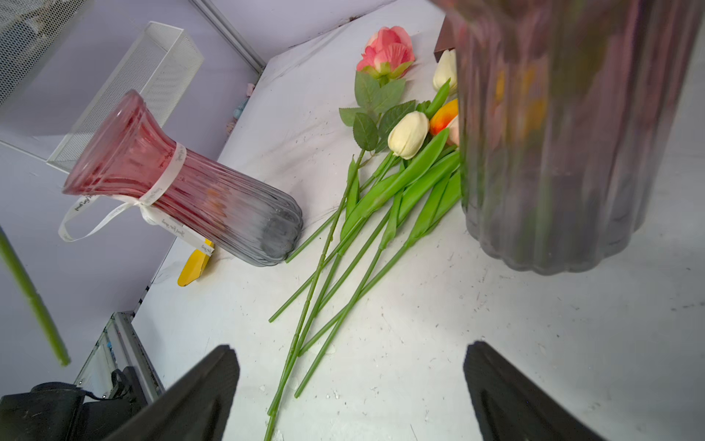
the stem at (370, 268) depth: 26 centimeters
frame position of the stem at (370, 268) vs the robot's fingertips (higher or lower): higher
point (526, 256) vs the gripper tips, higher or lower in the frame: higher
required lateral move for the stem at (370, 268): right
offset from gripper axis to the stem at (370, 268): 2 centimeters right, then 7 centimeters down
